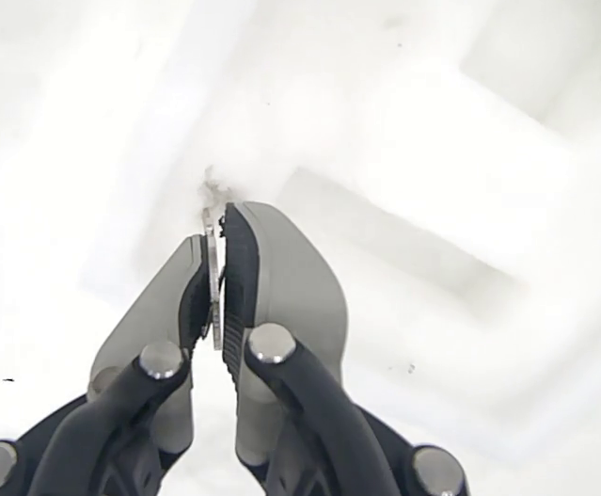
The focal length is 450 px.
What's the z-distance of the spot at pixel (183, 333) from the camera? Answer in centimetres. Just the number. 9.3
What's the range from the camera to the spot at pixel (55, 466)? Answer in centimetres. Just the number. 6.3
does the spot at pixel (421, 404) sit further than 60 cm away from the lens No.
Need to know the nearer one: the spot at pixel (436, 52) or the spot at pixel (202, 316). spot at pixel (202, 316)
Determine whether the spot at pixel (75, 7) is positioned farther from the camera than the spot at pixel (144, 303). Yes.
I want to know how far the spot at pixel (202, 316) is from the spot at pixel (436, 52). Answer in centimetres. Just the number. 14.3
